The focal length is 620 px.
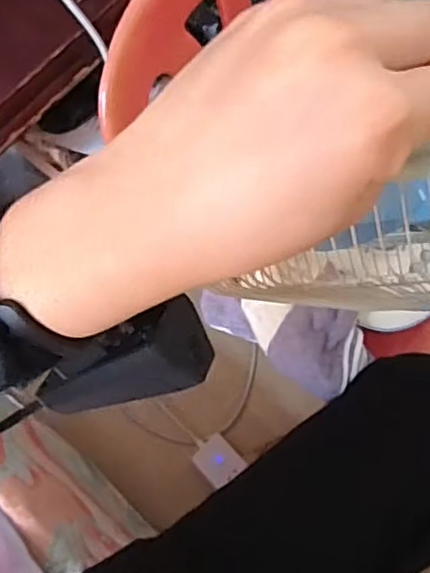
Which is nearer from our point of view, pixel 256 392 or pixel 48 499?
pixel 48 499

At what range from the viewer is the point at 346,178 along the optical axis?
0.152 m

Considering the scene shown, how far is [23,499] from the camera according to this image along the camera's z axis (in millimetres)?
625

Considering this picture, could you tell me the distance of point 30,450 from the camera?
28.87 inches

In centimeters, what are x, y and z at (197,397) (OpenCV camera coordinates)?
(-2.5, 16.5, 96.4)

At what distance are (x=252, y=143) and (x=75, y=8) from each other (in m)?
0.521

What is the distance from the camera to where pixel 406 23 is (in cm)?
15.5

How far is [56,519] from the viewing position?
0.648 metres

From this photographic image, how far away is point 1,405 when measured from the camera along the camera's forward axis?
2.512ft

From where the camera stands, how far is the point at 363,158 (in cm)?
14.7

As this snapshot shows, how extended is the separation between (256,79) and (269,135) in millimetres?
15

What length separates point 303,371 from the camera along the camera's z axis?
61.4cm

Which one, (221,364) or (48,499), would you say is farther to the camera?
(221,364)

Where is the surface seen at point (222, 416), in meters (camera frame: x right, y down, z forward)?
(0.012, 0.191, 0.949)

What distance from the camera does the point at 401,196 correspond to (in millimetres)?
362

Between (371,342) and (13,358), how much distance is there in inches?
21.87

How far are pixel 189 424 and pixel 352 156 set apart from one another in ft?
2.744

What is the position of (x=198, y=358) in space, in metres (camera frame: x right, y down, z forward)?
(-0.006, 0.026, 0.238)

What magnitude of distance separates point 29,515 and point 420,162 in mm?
530

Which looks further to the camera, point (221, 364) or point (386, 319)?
point (221, 364)

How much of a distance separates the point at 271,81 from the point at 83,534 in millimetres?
609
